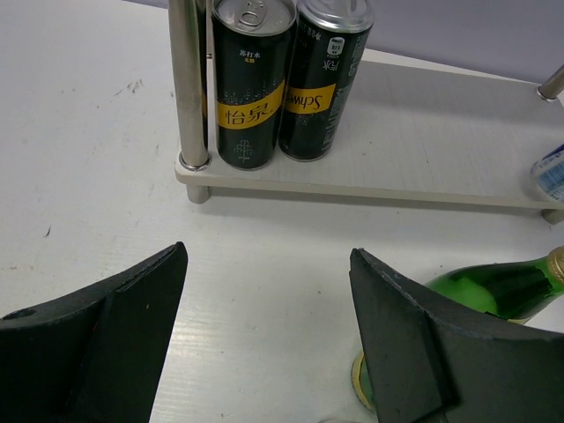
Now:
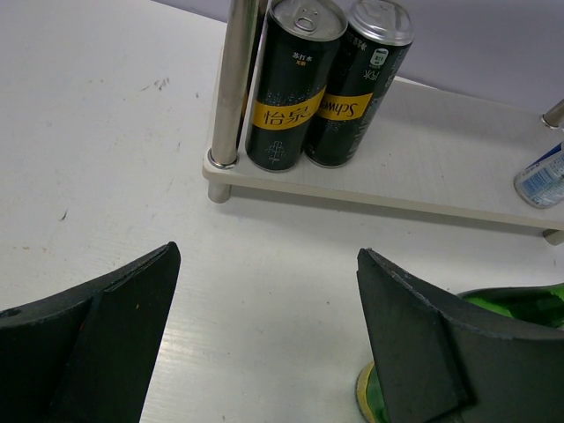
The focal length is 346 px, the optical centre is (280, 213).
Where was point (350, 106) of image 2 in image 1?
[315, 98]
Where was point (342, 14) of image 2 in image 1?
[291, 3]
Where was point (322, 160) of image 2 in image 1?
[297, 154]
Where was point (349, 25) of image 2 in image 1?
[300, 15]
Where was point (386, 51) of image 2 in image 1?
[342, 39]
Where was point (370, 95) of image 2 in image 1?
[334, 86]
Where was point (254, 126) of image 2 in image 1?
[219, 126]
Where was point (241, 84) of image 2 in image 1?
[197, 87]
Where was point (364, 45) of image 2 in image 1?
[318, 35]
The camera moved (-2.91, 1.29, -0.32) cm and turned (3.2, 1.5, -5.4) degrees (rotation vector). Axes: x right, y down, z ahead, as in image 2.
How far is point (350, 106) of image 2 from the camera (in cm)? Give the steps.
In image 1: (315, 98)
Lens distortion: small
Without the rotation = (315, 98) rotated by (-3.2, -1.5, 5.4) degrees = (315, 123)
Disparity in x = 315 - 350 = -35 px
Pixels from centre = 315 - 280 = 35 px
Depth = (focal length * move right - pixels from centre * move ahead) / disparity = (346 * (-2.91) - 35 * (-0.32)) / (-35) = (-1006.86 - (-11.2)) / (-35) = -995.66 / (-35) = 28.4 cm
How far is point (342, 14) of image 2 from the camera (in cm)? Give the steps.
In image 1: (291, 3)
Lens distortion: small
Without the rotation = (291, 3) rotated by (-3.2, -1.5, 5.4) degrees = (300, 30)
Disparity in x = 300 - 342 = -42 px
Pixels from centre = 300 - 280 = 20 px
Depth = (focal length * move right - pixels from centre * move ahead) / disparity = (346 * (-2.91) - 20 * (-0.32)) / (-42) = (-1006.86 - (-6.4)) / (-42) = -1000.46 / (-42) = 23.8 cm
